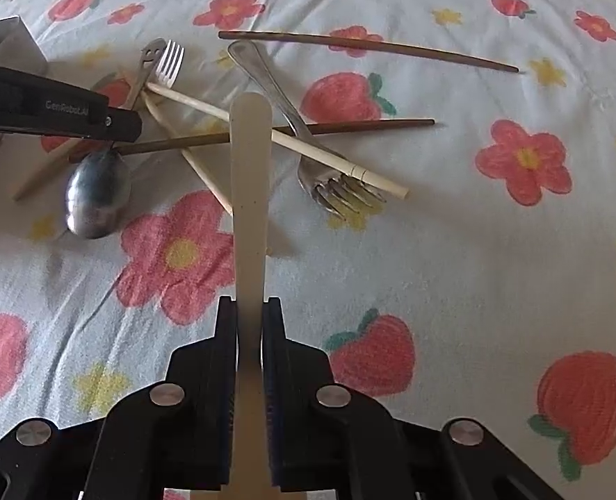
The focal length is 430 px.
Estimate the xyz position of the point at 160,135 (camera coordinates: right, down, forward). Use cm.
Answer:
(-8.6, -6.8, 23.6)

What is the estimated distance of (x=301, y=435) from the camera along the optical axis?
3.06 inches

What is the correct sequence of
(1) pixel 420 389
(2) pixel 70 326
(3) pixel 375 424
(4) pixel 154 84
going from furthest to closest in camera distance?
(4) pixel 154 84 → (2) pixel 70 326 → (1) pixel 420 389 → (3) pixel 375 424

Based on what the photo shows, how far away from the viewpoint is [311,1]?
292mm

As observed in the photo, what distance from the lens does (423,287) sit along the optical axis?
179mm

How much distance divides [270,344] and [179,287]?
0.099 m

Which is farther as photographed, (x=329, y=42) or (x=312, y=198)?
(x=329, y=42)

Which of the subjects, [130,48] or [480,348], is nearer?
[480,348]

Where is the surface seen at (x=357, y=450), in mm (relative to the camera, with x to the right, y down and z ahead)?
(9, 35, 70)

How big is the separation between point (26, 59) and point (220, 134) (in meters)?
0.202

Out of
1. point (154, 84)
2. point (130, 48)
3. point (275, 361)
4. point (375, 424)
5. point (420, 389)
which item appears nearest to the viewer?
point (375, 424)

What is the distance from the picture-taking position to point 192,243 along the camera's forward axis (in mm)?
199

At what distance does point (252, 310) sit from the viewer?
12.2 cm

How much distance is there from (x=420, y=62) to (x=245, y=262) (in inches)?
7.62

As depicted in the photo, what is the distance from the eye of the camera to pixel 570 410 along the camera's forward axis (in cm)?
14.5

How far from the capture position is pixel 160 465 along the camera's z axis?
6.7 centimetres

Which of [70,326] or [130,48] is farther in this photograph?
[130,48]

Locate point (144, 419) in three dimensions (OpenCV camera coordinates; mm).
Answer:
(-29, 32, 72)

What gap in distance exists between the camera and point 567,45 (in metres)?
0.247

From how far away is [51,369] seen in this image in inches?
6.77

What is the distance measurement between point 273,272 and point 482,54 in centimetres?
19.8

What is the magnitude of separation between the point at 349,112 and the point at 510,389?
0.164 meters

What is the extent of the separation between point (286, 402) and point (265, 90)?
0.204m
